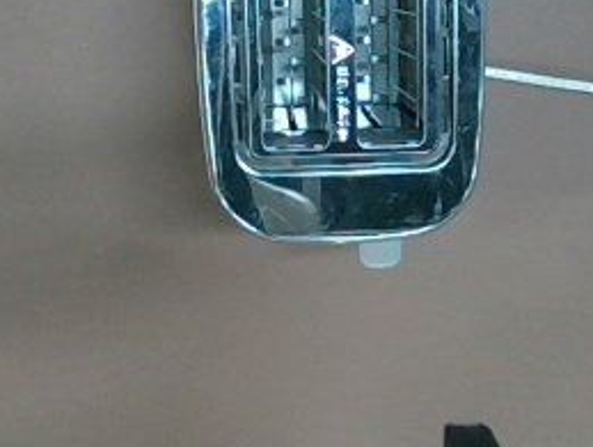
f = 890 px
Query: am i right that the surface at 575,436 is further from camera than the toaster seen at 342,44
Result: Yes.
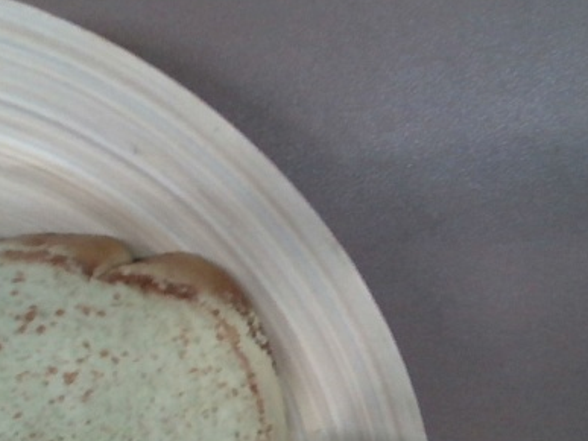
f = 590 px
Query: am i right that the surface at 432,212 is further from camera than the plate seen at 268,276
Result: Yes.
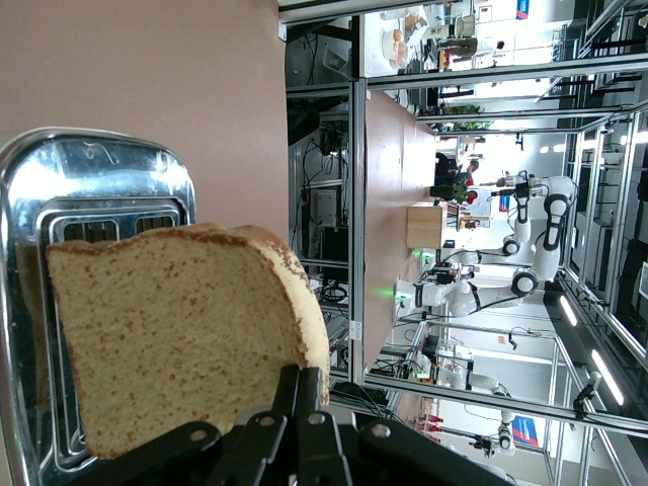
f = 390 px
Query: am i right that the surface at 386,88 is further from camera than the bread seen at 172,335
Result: Yes.
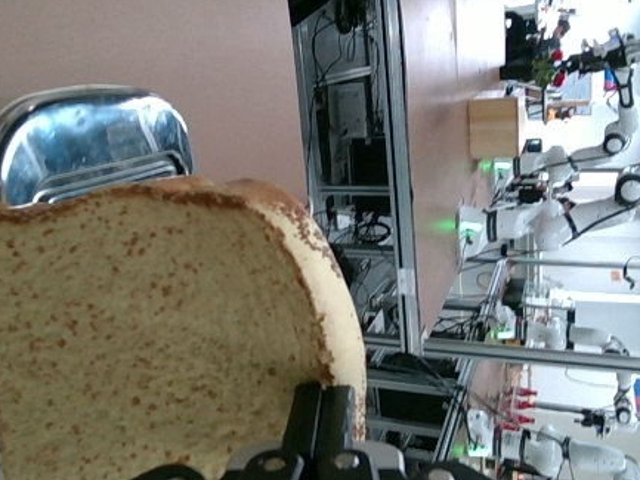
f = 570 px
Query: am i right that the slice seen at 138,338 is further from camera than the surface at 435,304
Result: No.
